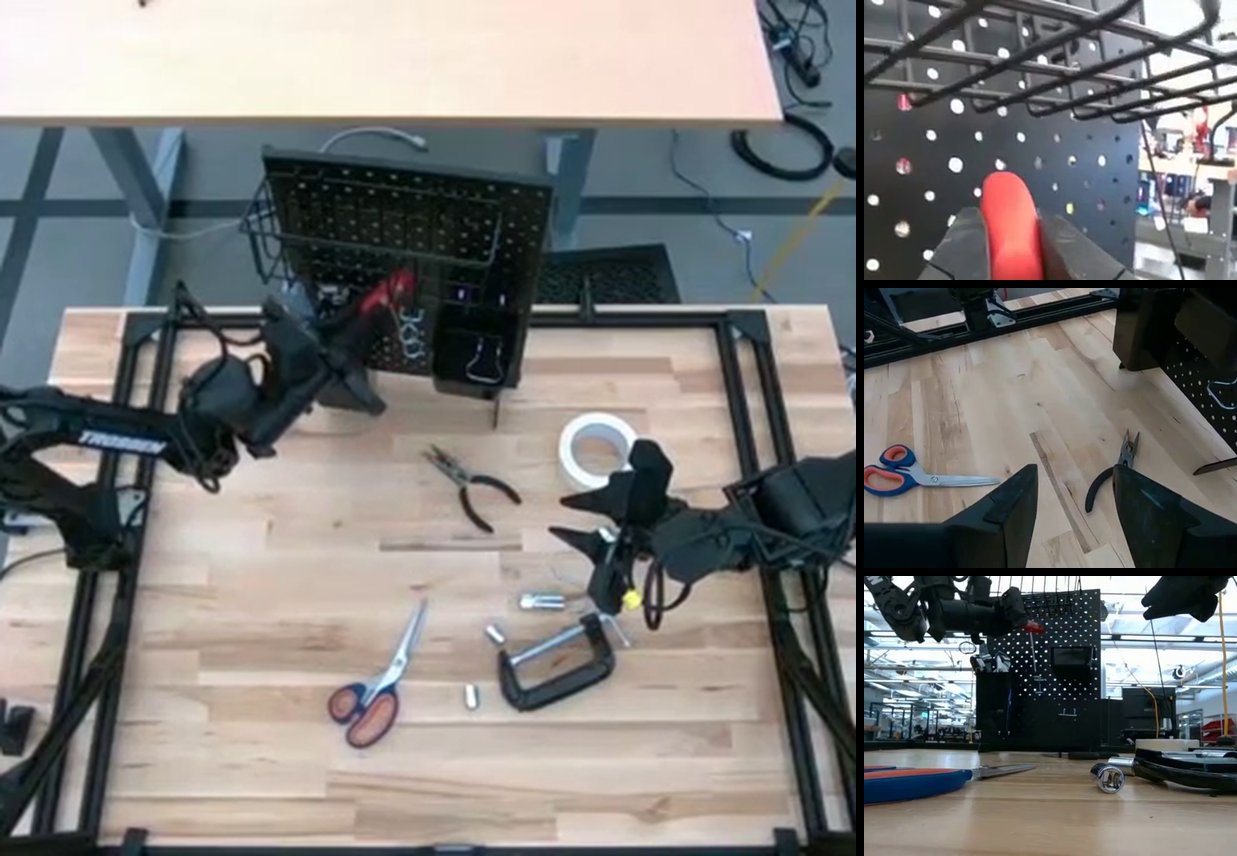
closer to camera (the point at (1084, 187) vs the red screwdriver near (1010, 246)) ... red screwdriver near (1010, 246)
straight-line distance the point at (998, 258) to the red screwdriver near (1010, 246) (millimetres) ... 9
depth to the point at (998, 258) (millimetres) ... 76
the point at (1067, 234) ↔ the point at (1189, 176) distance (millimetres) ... 1993
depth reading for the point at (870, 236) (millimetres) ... 162
